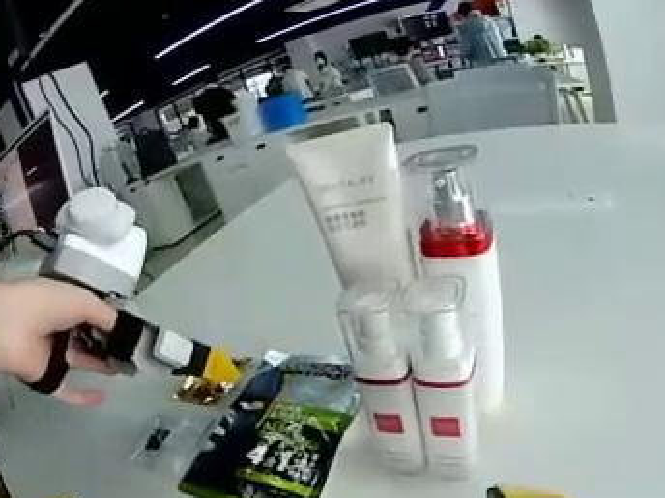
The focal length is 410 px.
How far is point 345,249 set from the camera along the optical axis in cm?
22.8

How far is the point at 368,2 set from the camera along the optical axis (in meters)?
4.762

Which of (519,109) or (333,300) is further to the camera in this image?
(519,109)

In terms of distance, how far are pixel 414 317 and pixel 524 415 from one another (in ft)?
0.429

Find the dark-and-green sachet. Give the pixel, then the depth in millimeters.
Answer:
[277,446], 254 millimeters

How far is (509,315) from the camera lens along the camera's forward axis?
0.322 m

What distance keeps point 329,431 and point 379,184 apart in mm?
168

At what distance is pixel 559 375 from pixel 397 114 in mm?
2280

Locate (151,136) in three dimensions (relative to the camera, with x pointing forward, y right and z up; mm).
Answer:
(3381, -1606, 1095)

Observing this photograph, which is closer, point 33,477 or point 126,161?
point 33,477

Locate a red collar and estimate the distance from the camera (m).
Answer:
(457, 238), 0.196 m

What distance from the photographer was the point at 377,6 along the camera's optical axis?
187.43 inches

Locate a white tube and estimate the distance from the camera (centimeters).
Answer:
(352, 205), 21.6 centimeters

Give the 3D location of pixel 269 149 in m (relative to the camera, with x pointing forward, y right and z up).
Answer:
(2.741, -0.417, 0.698)

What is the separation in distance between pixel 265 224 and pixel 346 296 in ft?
2.012

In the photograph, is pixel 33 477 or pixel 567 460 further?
pixel 33 477

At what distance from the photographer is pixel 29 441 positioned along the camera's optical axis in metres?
0.336

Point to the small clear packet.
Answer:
(155,435)

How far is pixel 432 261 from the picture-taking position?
0.667 feet

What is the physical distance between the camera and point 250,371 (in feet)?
1.161

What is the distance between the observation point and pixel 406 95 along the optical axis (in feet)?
8.887
